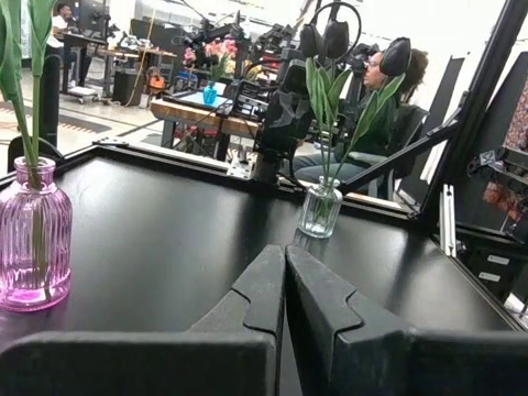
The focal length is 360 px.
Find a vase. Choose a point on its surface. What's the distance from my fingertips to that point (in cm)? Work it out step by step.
Where the fingertips would meet: at (287, 263), depth ≈ 11.0 cm
Vase: at (30, 210), depth ≈ 28.4 cm
Ahead = object depth - fingertip depth = 28.4 - 11.0 = 17.4 cm
Right of the fingertips ≈ -19.0 cm
Down from the fingertips ≈ -1.1 cm
Distance = sqrt(ahead^2 + right^2 + down^2) = sqrt(17.4^2 + (-19.0)^2 + (-1.1)^2) = 25.8 cm
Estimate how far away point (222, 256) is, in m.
0.47
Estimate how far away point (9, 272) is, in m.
0.29
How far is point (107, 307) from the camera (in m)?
0.34
